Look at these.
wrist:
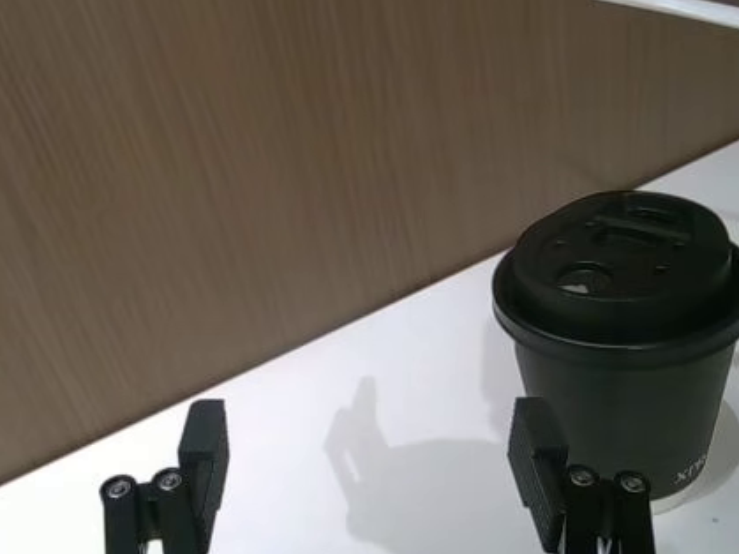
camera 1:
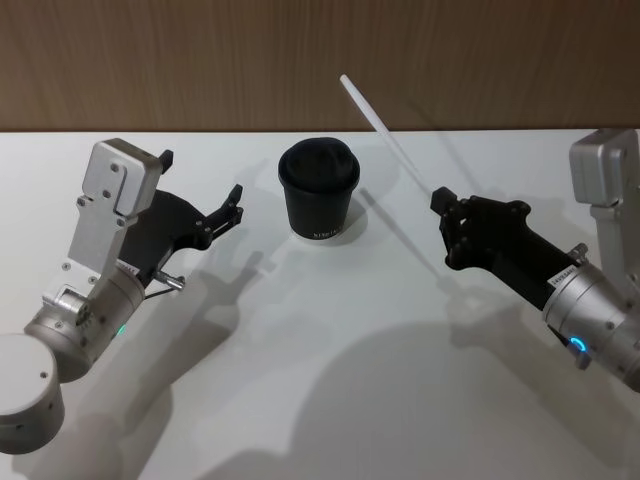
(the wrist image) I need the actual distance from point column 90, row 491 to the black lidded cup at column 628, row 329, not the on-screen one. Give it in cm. 26.9 cm
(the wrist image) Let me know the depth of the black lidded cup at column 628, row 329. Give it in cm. 21.9 cm
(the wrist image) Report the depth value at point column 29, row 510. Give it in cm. 33.8 cm
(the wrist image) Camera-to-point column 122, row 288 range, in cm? 35.6 cm
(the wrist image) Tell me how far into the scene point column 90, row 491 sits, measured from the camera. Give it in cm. 34.3 cm
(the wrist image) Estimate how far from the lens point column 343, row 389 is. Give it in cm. 37.7 cm
